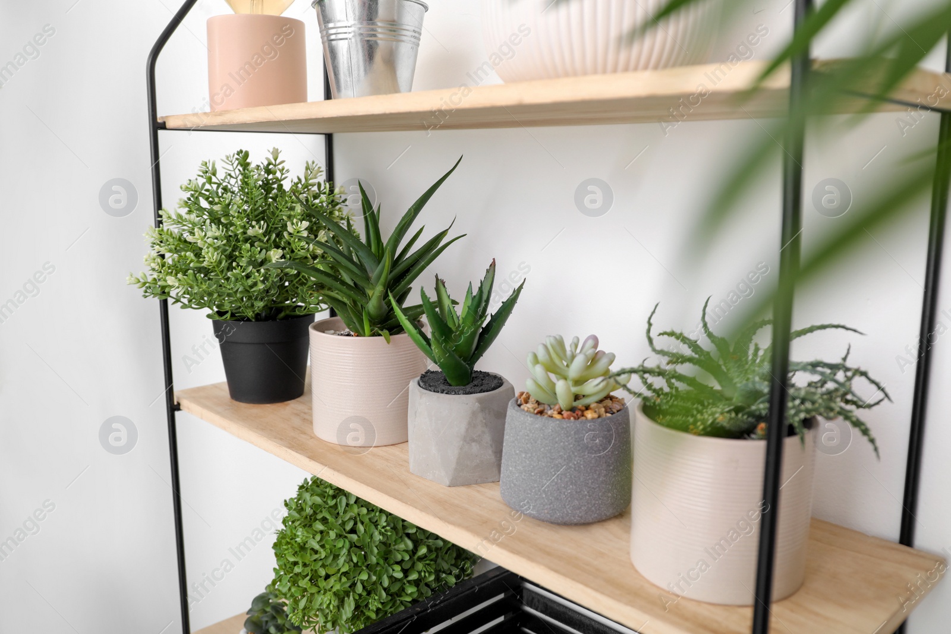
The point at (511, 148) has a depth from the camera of 1.01 m.
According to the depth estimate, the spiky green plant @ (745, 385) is 0.64 m from the camera.
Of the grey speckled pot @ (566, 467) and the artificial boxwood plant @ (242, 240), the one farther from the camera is the artificial boxwood plant.
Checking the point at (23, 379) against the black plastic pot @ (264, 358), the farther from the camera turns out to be the point at (23, 379).
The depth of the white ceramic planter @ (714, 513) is 0.66 m.
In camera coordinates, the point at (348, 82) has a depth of 0.95 m.
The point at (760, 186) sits 0.28 m from the camera.
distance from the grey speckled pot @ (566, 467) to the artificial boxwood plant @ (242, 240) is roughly 0.44 m
